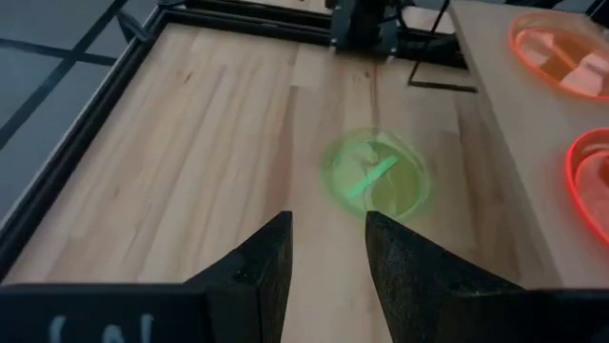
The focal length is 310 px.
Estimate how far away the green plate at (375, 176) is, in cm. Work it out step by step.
True size ≈ 14.4 cm
Edges: (338, 141), (414, 211)
Size in pixels = √((414 − 338)² + (211 − 141)²) = 103 px
Depth = focal length × true size / size in pixels = 310 × 14.4 / 103 = 43.3 cm
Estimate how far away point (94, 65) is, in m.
1.74
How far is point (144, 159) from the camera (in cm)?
41.0
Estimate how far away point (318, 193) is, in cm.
40.8
